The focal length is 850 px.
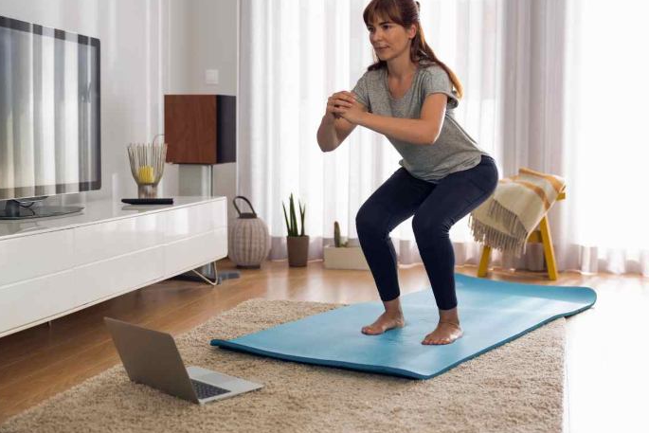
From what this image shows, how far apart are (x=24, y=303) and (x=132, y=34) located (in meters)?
2.40

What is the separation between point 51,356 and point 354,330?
1.10 metres

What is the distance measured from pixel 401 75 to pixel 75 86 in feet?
4.97

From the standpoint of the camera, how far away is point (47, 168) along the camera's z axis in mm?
3532

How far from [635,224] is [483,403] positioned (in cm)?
302

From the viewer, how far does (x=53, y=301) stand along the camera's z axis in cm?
294

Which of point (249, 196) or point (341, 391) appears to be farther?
point (249, 196)

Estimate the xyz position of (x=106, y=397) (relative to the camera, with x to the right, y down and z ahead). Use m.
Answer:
(-0.61, 0.51, 2.40)

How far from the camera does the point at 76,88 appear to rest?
12.2ft

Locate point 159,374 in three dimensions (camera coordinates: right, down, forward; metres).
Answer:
(-0.47, 0.45, 2.41)

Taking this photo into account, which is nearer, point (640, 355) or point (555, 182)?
point (640, 355)

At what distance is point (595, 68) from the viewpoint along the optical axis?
16.5ft

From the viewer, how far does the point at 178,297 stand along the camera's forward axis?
13.7 ft

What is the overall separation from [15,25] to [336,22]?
2.52 metres

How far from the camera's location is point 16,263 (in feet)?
8.97

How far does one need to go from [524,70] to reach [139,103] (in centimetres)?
229

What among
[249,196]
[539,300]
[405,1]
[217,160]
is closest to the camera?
[405,1]

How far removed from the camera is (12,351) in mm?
3088

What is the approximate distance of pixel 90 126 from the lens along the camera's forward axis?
3.87 m

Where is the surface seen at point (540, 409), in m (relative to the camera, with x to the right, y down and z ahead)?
(0.58, 0.52, 2.29)

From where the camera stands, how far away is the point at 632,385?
2.68m

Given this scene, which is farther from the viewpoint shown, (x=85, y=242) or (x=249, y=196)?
(x=249, y=196)

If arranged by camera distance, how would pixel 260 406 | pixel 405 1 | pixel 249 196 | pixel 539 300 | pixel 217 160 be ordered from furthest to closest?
pixel 249 196
pixel 217 160
pixel 539 300
pixel 405 1
pixel 260 406
